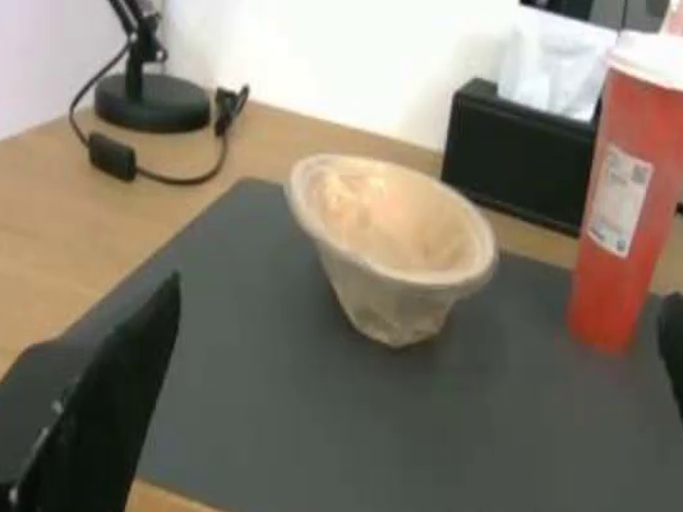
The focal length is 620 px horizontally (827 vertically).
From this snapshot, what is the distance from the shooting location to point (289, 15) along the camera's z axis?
939mm

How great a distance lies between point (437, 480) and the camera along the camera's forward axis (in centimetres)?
35.3

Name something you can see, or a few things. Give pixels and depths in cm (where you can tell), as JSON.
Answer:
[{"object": "beige paper bowl", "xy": [392, 245]}, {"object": "red lidded drink cup", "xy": [645, 197], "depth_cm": 45.8}]

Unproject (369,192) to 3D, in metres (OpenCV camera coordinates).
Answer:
(0.026, -0.043, 0.561)

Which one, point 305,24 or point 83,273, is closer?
point 83,273

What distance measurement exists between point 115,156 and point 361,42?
0.410 metres

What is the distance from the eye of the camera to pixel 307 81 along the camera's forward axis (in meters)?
0.954

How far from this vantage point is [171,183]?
0.650m

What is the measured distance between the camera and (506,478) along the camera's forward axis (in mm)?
364

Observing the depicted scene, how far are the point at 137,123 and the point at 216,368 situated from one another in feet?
1.432

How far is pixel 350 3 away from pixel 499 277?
45.2 centimetres

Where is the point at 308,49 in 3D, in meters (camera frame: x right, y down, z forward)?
(-0.047, -0.229, 0.942)

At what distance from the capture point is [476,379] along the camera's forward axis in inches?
17.44

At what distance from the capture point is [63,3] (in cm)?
99.8

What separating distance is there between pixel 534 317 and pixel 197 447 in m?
0.317

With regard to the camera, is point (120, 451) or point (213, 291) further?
point (213, 291)

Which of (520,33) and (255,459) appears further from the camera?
(520,33)

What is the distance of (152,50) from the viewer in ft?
2.672
